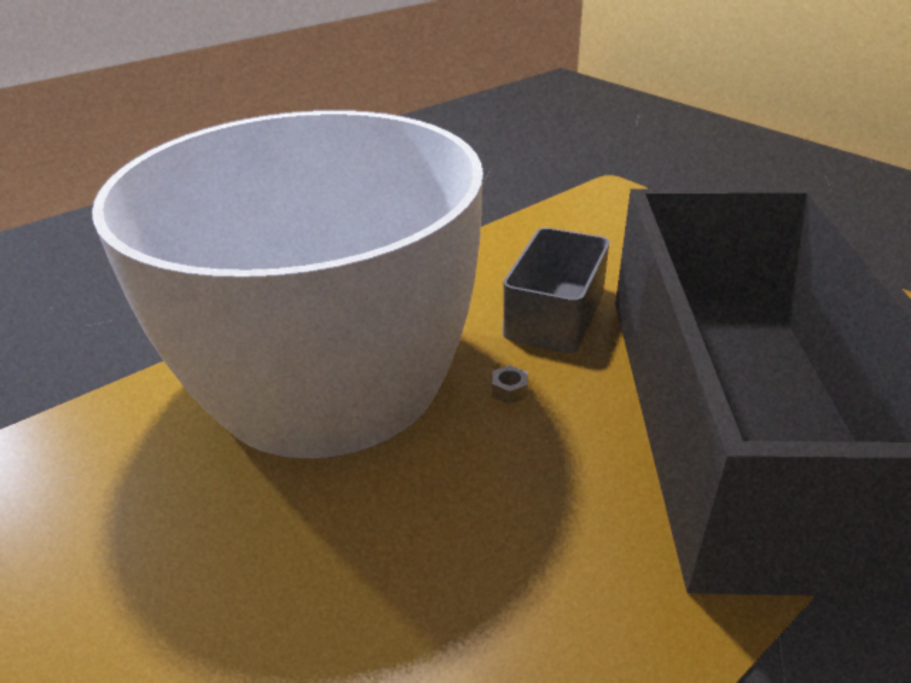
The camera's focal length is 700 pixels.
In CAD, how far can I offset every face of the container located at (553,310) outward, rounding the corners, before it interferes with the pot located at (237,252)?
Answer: ~2.9 cm
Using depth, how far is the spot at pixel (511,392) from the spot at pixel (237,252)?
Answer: ~18.6 cm
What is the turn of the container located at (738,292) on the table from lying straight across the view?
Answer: ~88 deg
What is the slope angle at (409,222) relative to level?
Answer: ~80 deg
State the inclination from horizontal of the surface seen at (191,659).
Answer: ~0 deg
